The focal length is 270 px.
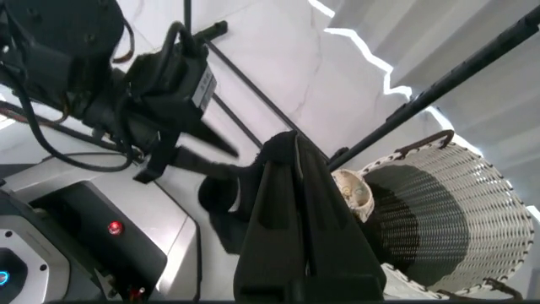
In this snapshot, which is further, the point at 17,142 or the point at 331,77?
the point at 331,77

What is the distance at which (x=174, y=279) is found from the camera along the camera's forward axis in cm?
55.9

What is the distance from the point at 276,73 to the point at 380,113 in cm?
49.7

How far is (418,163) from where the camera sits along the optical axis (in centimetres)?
73.5

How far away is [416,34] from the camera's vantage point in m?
1.130

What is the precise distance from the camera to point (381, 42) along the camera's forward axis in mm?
1246

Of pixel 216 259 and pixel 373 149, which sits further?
pixel 373 149

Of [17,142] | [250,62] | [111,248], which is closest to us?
[111,248]

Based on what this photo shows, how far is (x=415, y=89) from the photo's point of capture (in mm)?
1237

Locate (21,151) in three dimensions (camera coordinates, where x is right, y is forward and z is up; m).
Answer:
(-0.729, 0.797, 0.003)

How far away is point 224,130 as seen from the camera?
39.22 inches

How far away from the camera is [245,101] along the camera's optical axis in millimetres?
1059

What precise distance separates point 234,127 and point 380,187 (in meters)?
0.549

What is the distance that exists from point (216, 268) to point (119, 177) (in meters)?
0.416

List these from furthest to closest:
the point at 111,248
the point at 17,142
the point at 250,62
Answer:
the point at 250,62 → the point at 17,142 → the point at 111,248

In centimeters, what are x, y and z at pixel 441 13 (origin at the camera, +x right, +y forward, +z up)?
(66.2, 101.9, 53.0)

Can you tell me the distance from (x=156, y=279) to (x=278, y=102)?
29.98 inches

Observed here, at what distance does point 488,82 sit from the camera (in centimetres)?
103.0

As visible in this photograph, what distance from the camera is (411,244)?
0.888m

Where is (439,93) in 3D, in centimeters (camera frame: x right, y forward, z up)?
(31.8, 50.0, 11.0)

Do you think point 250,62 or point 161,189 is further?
point 250,62

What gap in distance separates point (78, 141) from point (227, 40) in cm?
67.5

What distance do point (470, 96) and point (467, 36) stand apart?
0.862 ft
